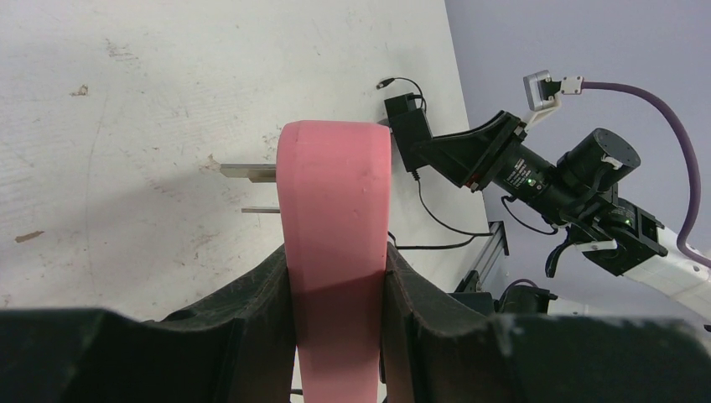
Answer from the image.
Tell me the depth offset from the surface at 164,75 to the socket seen at 408,136.
a) 9.6 cm
b) 44.7 cm
c) 20.7 cm
d) 96.4 cm
Answer:
c
In this picture, how far from the camera is the surface at 111,71?
a) 23.8 cm
b) 16.6 cm
Answer:
a
For this image, is the camera closer to the surface at 412,138 or not, when compared with the surface at 345,216?
a) Yes
b) No
Answer:
b
What's the spatial distance between the surface at 254,141 and the socket seen at 408,136?
a) 75.7 cm
b) 33.2 cm
c) 50.1 cm
d) 22.0 cm
Answer:
d
